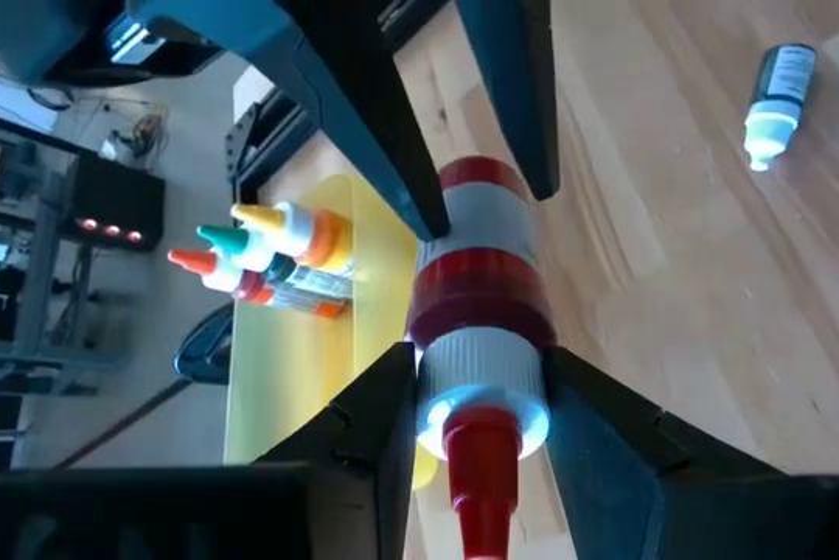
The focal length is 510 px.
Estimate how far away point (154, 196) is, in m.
3.168
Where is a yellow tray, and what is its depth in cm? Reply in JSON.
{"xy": [302, 355], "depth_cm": 37.0}
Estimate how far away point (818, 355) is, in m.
0.185
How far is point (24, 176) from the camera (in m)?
3.039
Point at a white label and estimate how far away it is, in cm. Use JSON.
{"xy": [794, 56], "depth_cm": 19.5}
